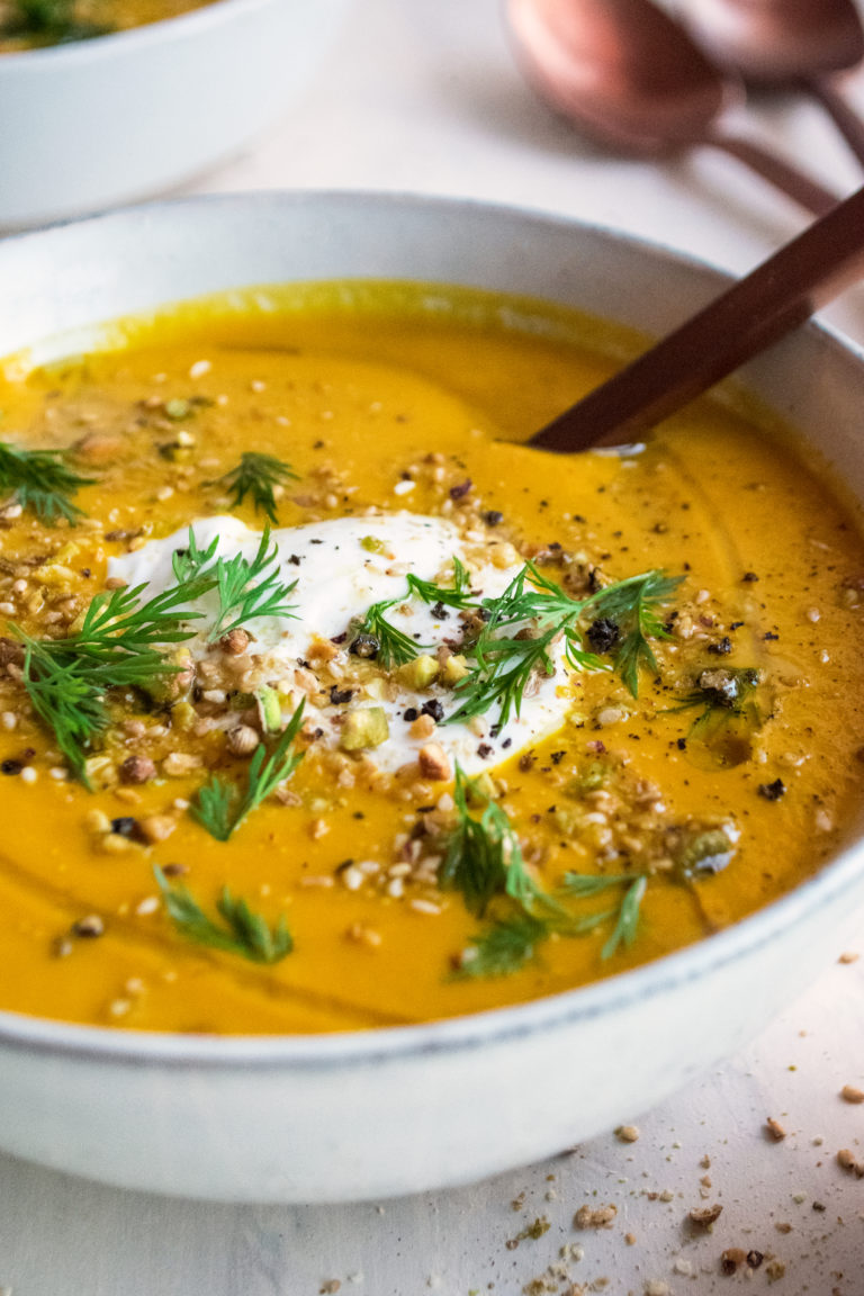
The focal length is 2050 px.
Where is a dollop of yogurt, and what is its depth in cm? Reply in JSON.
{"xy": [342, 602], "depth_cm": 31.1}
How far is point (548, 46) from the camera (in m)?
0.454
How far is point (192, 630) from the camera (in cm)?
30.9
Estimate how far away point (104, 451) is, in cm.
34.4
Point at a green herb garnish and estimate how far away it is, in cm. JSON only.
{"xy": [140, 640], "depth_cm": 30.0}
